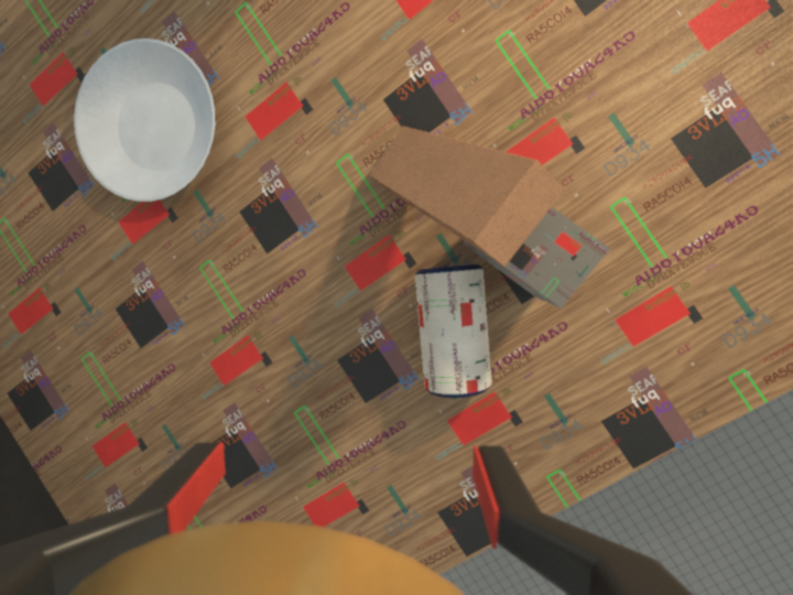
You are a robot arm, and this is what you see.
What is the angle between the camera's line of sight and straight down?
10 deg
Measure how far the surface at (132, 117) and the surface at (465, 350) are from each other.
46.0 cm
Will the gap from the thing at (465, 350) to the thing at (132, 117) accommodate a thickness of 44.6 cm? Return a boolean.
false
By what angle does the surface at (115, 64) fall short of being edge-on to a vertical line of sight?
57 deg
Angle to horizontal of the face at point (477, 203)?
53 deg
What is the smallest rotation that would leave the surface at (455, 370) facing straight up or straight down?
1 deg
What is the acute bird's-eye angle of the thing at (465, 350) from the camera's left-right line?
85 deg
